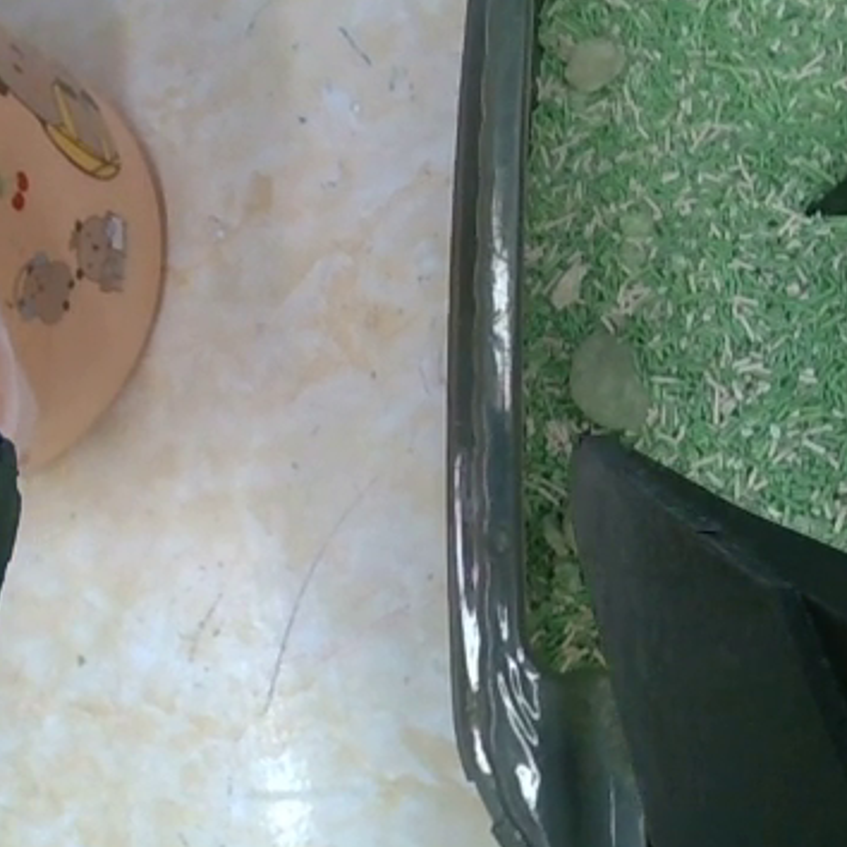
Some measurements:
Q1. Is 0.092 metres more than the distance from the fingertips to the litter box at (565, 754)?
A1. Nope.

